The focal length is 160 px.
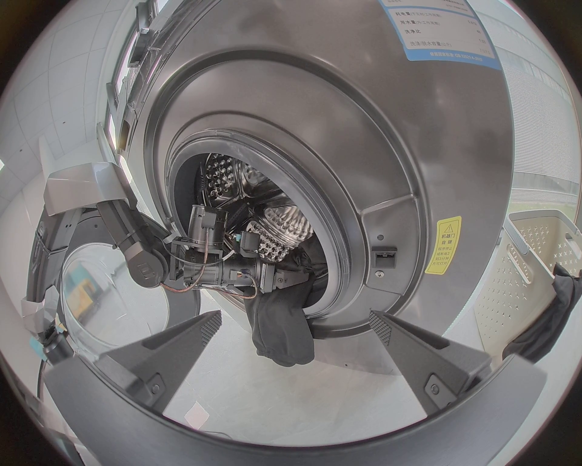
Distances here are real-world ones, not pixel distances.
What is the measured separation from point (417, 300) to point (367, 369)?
1.214ft

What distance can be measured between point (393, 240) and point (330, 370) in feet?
1.654

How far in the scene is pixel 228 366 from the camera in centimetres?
46.7

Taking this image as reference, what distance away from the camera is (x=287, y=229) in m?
0.566

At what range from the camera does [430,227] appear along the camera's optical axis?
0.088 m

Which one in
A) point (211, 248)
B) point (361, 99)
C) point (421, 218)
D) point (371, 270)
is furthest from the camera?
point (211, 248)

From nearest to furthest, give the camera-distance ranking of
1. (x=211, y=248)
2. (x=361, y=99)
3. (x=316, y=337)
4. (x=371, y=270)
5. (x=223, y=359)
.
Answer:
(x=361, y=99) → (x=371, y=270) → (x=211, y=248) → (x=316, y=337) → (x=223, y=359)

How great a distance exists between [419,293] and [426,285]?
1.3 cm

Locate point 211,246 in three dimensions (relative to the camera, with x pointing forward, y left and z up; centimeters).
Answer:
(20.5, 11.1, -1.9)

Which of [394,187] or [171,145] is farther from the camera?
[171,145]

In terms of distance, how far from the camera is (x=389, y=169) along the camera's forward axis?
86mm

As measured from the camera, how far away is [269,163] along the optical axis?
4.76 inches

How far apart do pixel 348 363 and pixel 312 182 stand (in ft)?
1.520

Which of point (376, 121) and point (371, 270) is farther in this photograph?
point (371, 270)

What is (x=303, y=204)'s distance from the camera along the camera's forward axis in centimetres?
12.8

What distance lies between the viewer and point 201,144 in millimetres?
136

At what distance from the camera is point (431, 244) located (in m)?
0.093

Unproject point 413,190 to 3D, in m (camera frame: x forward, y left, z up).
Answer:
(0.084, -0.078, 0.027)

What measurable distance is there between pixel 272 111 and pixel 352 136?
6.0 cm

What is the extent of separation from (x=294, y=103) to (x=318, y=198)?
72 mm

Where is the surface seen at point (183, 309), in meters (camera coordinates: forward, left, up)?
(0.328, 0.273, -0.196)

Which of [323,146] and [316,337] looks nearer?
[323,146]

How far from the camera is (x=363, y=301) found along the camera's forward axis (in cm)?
17.1
